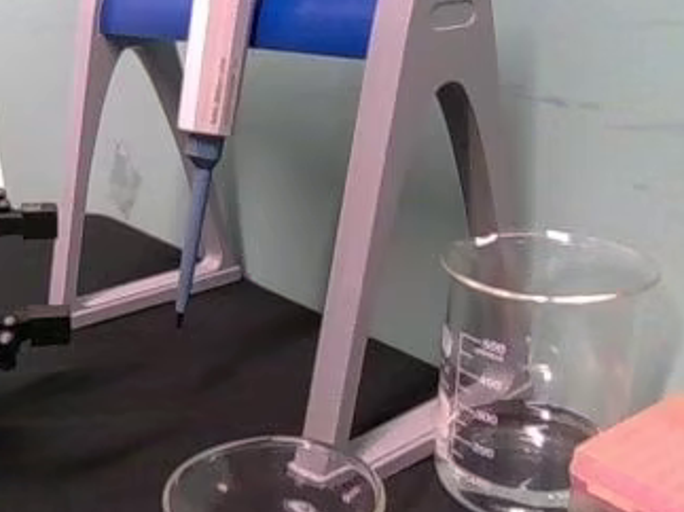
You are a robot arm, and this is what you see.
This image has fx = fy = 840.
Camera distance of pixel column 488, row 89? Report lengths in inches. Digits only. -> 16.0
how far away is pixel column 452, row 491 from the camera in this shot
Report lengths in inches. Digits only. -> 16.1
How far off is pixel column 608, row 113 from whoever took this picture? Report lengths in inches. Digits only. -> 16.8
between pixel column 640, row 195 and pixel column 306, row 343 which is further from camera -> pixel column 306, row 343
